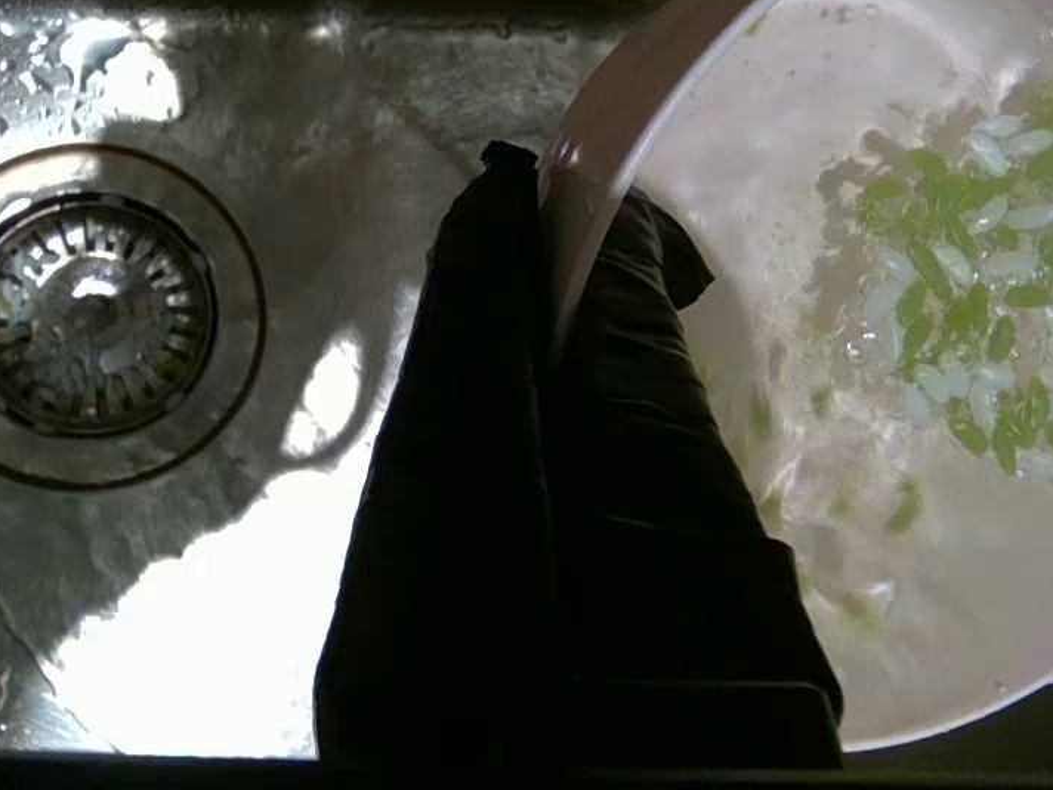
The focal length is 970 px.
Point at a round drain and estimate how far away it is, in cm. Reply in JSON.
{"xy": [82, 292], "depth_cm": 32.3}
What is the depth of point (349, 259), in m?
0.343
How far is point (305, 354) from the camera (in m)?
0.342
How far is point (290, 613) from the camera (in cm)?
34.6
